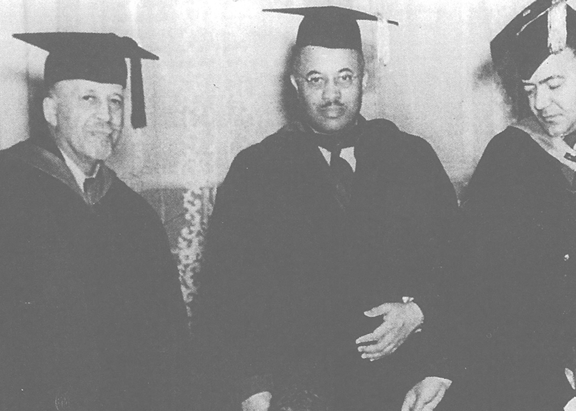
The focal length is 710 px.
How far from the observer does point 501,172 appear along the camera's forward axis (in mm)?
2094

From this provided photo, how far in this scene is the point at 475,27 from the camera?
2447 mm

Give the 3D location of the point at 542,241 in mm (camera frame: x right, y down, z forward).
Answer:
(722, 104, 2004)

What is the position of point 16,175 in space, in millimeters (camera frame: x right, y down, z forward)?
(-713, -78, 1853)

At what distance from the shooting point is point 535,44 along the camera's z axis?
206cm

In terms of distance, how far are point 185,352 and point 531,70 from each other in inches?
51.4

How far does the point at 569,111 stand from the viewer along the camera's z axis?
6.78 ft

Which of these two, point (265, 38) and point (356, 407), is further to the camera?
point (265, 38)

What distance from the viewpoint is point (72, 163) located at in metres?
1.93

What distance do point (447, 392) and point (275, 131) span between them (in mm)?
1006

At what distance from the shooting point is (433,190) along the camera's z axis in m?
2.06

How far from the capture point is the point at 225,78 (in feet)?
7.68

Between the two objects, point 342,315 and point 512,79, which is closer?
point 342,315

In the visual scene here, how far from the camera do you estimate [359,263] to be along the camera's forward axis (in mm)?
1944

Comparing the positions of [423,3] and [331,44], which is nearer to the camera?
[331,44]

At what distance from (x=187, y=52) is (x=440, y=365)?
49.6 inches

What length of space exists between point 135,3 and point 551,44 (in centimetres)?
127

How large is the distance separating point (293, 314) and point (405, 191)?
0.48 m

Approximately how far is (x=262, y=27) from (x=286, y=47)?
0.34ft

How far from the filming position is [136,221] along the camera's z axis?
6.54 ft

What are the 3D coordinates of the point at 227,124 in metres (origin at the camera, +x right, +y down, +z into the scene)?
(-0.20, -0.27, 2.35)
